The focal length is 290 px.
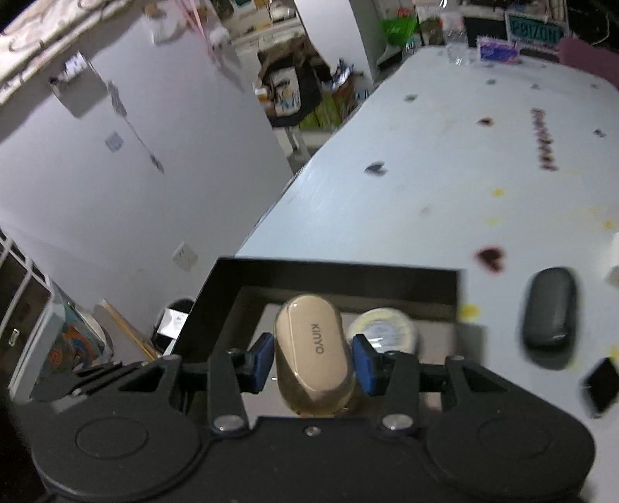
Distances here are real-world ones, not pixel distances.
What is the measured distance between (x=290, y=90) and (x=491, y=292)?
1.328 m

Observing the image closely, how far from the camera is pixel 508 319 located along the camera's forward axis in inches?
7.77

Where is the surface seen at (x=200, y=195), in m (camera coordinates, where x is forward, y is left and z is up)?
(1.060, 0.459, 0.291)

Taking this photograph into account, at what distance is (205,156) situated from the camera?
1022mm

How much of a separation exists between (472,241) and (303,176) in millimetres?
249

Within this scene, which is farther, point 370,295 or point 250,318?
point 250,318

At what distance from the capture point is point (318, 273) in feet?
0.706

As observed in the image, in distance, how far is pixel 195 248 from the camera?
1104 mm

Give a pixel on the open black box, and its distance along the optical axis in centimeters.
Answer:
[217,306], 24.0 centimeters

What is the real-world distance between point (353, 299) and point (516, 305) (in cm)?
14.3

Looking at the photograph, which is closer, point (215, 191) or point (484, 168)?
point (484, 168)

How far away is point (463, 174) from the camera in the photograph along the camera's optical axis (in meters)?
0.310

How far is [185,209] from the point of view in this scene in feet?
3.352

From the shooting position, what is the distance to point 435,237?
26.9 centimetres

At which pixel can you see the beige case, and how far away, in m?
[312,350], 0.125 m

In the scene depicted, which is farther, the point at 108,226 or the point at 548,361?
the point at 108,226

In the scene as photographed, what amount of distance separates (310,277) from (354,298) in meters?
0.039

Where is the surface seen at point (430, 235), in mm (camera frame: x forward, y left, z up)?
(274, -115, 34)

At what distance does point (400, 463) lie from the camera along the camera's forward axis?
4.3 centimetres
